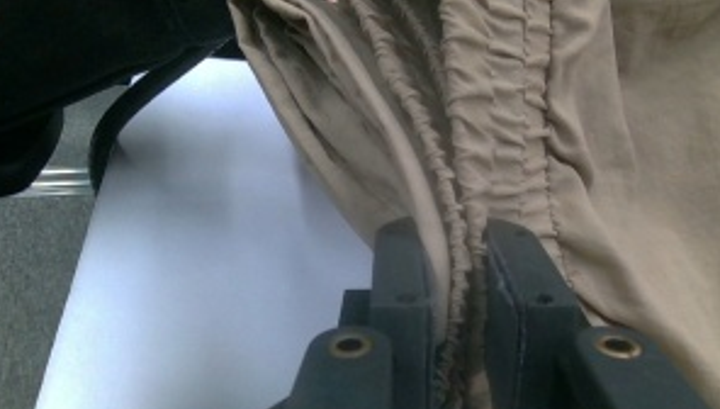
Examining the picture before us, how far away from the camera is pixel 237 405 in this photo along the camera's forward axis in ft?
0.67

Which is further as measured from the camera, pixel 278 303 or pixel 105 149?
pixel 105 149

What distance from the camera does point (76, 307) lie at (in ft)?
0.75

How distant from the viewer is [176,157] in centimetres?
30.4

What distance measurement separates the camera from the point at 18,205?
1.17m

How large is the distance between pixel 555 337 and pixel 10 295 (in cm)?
115.7

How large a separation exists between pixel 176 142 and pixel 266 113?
0.06 m

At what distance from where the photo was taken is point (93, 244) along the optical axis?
254 millimetres

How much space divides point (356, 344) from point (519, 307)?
24mm

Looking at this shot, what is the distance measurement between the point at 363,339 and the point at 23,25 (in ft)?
0.72

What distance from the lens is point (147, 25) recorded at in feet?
0.75

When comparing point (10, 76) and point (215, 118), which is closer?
point (10, 76)

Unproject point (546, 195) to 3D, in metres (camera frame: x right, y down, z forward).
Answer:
(0.047, -0.002, 0.129)

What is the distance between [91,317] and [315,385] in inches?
7.72

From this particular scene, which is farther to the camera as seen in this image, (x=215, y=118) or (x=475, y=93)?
(x=215, y=118)

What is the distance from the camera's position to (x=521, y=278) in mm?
81

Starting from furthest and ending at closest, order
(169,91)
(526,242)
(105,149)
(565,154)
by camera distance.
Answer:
1. (169,91)
2. (105,149)
3. (565,154)
4. (526,242)

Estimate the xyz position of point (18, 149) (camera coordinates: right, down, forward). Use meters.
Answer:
(-0.165, -0.026, 0.270)

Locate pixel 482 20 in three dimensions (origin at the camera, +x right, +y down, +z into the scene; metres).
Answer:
(0.029, -0.042, 0.122)

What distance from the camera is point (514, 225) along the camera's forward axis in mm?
108

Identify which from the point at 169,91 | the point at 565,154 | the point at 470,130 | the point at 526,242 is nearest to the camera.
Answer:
the point at 526,242

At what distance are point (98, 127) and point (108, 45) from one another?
87 millimetres

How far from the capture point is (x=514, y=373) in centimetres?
7.5
